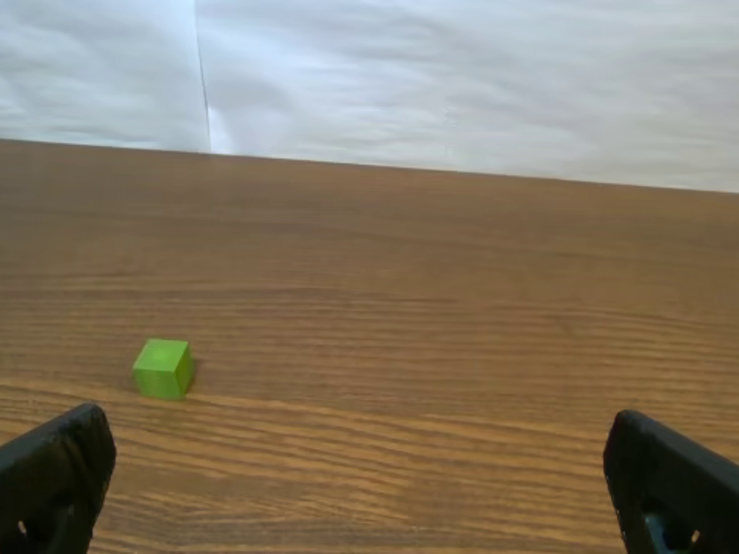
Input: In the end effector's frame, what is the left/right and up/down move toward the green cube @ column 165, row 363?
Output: 4.8 inches left, 4.7 inches down
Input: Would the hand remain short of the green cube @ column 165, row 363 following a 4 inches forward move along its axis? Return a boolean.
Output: true
